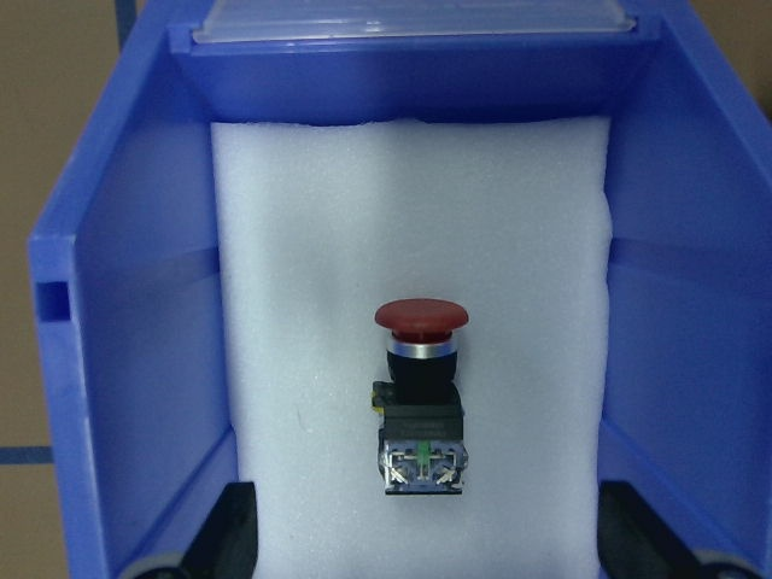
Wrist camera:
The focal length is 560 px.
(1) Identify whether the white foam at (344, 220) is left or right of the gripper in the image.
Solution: Left.
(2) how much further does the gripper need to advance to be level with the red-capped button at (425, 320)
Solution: 2.3 in.
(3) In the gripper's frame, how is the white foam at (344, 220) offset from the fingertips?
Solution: Left by 1.3 in, up by 3.1 in, forward by 3.7 in.
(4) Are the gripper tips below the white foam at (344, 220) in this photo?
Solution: Yes.
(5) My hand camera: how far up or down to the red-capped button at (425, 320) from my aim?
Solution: Up by 1.6 in.
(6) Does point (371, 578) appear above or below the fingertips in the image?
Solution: Below.
